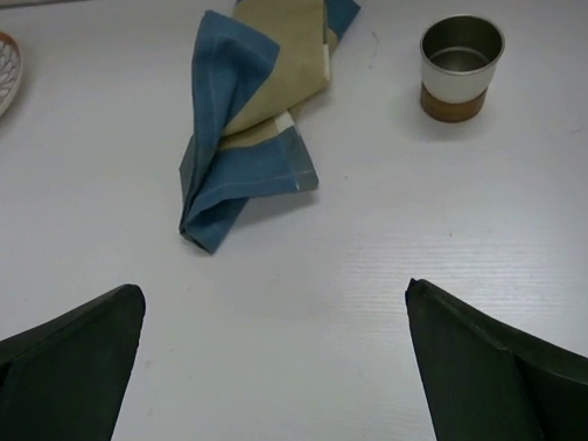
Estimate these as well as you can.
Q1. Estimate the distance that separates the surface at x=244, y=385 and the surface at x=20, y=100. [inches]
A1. 20.5 inches

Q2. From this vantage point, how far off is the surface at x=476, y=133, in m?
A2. 0.491 meters

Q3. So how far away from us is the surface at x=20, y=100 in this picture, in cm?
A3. 64.8 centimeters

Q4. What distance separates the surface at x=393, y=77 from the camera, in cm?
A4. 54.3 centimeters

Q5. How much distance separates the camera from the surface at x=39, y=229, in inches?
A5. 21.4 inches

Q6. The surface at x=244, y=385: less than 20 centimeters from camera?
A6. no

